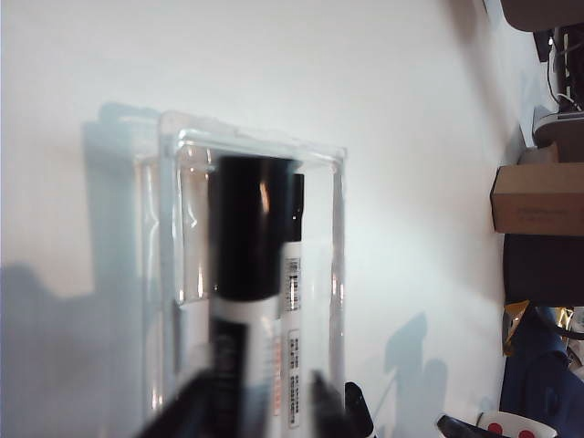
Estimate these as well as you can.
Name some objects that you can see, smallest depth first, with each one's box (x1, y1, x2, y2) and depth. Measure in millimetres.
- clear plastic tray: [141, 112, 345, 436], 150 mm
- brown cardboard box: [491, 163, 584, 235], 504 mm
- brown cardboard box: [518, 142, 559, 164], 656 mm

